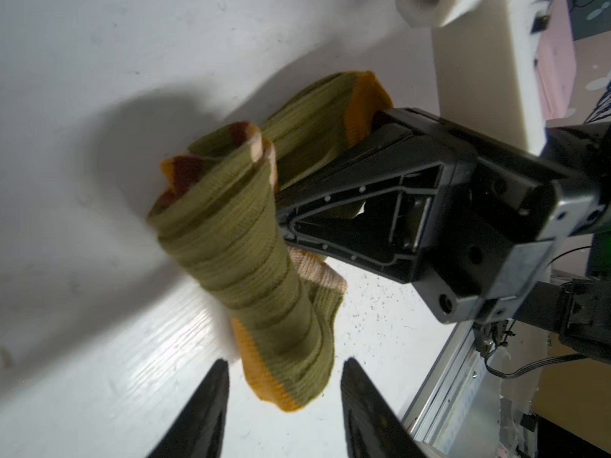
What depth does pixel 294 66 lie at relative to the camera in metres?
0.13

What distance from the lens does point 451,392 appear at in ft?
1.17

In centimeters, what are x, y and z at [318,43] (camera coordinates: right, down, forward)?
(0.6, -9.5, 14.0)

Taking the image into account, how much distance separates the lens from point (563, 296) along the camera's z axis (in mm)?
372

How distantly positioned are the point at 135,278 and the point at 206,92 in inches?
3.13

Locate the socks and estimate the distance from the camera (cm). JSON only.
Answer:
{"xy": [249, 253], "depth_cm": 9.0}

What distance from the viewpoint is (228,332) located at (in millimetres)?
136

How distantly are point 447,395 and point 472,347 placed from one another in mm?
78

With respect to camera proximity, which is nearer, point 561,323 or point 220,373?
point 220,373

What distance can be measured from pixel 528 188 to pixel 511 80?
41mm

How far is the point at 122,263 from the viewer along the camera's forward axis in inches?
3.87

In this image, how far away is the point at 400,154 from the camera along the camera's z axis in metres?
0.11

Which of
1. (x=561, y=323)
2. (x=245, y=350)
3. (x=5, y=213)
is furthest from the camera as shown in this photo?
(x=561, y=323)

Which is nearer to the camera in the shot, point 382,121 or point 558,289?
point 382,121

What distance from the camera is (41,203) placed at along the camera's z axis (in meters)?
0.08

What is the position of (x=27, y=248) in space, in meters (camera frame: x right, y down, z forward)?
(-0.094, 0.006, 0.079)

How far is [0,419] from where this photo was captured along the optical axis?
8.2 cm

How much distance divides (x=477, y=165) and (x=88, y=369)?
174 millimetres
